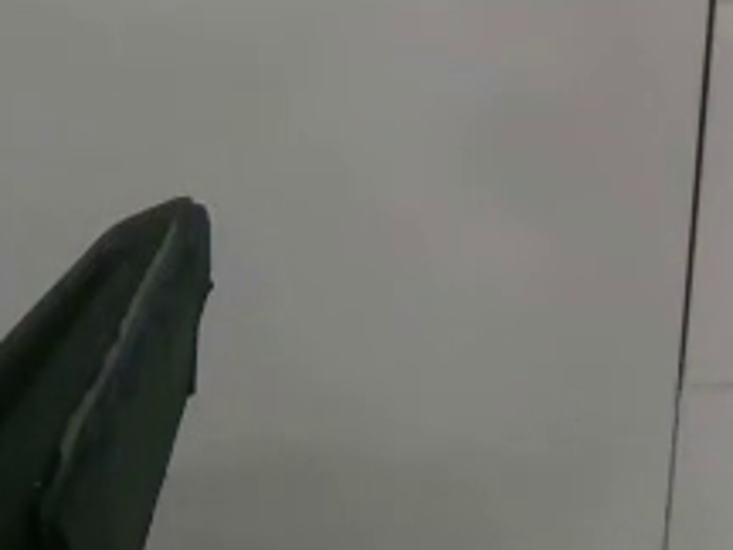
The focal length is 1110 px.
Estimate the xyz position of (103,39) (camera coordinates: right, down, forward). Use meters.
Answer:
(-0.106, -0.099, 0.492)

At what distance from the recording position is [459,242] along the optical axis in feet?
1.780

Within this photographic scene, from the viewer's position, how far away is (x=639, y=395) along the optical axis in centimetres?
60.5

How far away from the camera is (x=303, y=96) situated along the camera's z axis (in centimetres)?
49.5

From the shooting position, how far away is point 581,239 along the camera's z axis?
52.5cm

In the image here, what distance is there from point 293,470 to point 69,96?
296 millimetres

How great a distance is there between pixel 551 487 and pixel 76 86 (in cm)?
36.3

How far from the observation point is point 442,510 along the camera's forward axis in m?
0.726

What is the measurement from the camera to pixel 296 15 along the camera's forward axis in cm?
46.5

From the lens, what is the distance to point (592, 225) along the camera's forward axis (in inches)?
20.42

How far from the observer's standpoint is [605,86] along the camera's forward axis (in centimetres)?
46.1

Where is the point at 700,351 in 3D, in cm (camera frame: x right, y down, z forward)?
(17.7, 4.0, 56.9)

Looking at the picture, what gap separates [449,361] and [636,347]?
0.102m

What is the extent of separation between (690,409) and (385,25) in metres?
0.286

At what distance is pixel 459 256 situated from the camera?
55.0 cm

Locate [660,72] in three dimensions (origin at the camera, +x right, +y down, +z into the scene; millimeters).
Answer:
(122, -84, 450)
